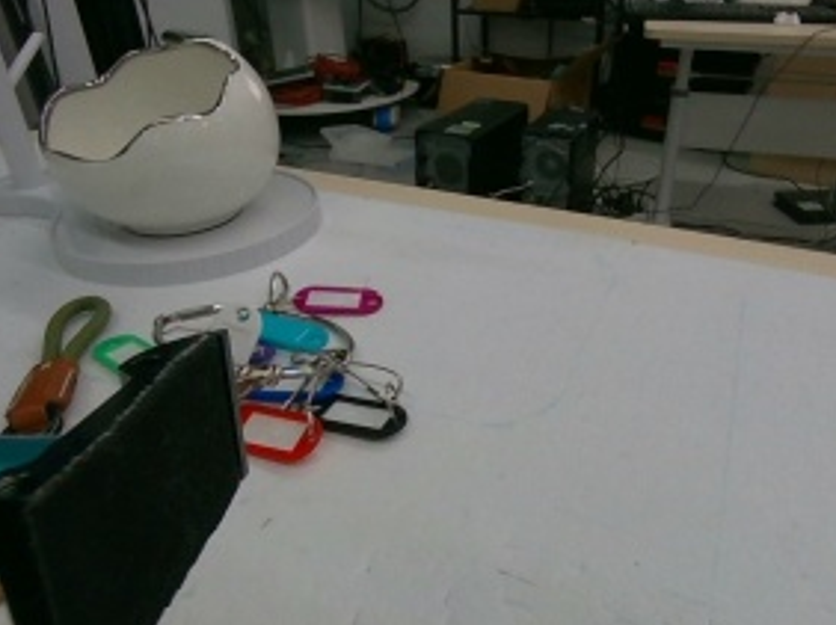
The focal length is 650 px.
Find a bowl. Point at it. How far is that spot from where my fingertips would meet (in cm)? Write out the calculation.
Where the fingertips would meet: at (528, 365), depth ≈ 11.2 cm
Bowl: at (161, 134), depth ≈ 33.9 cm
Forward = object depth − fingertip depth = 33.9 − 11.2 = 22.7 cm
Right of the fingertips ≈ -17.6 cm
Down from the fingertips ≈ -10.8 cm
Distance = √(forward² + right² + down²) = √(22.7² + (-17.6)² + (-10.8)²) = 30.7 cm
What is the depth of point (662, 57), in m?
2.56
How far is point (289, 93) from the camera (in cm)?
279.8
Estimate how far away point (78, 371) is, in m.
0.29
